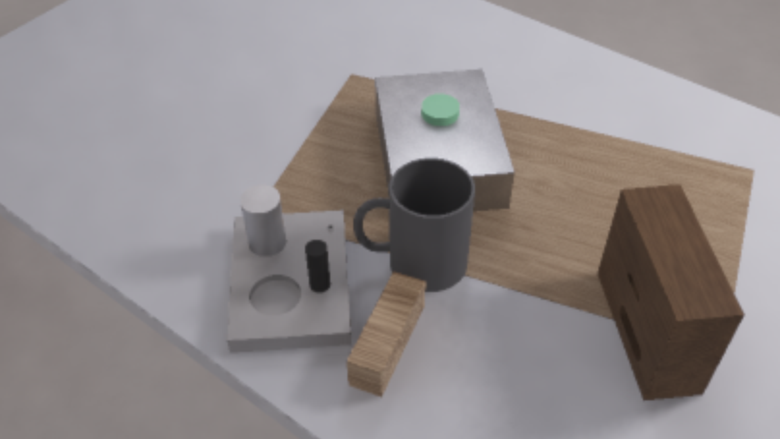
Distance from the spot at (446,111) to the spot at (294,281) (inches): 10.6
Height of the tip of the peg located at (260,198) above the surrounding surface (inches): 2.6
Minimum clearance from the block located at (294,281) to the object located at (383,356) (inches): 0.6
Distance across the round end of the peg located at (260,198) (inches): 1.6
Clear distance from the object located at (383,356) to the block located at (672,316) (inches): 7.3
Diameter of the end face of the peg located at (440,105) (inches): 1.7
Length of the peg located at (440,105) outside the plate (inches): 0.5
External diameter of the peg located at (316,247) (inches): 0.8
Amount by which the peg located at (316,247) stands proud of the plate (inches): 2.2
